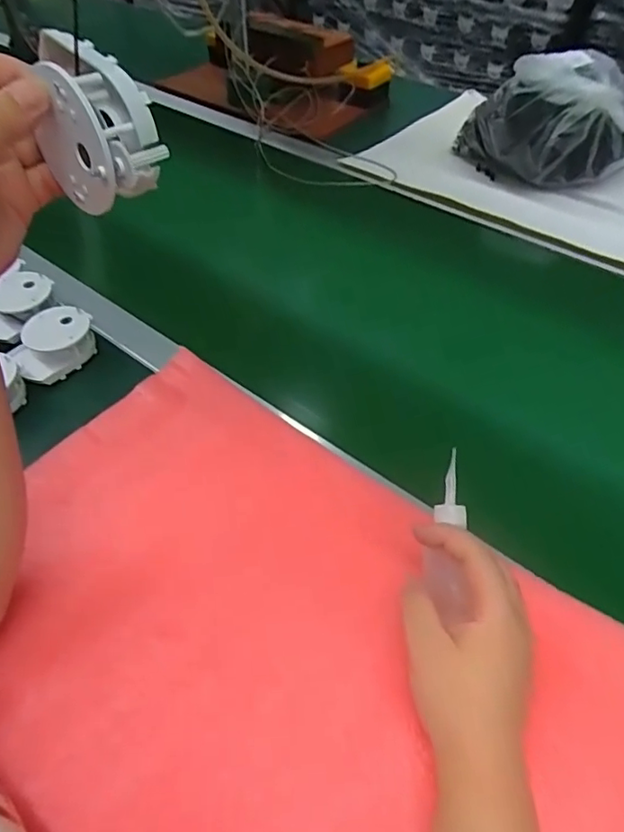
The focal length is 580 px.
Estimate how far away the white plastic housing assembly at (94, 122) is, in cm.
26.7
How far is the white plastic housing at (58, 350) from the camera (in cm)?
57.1
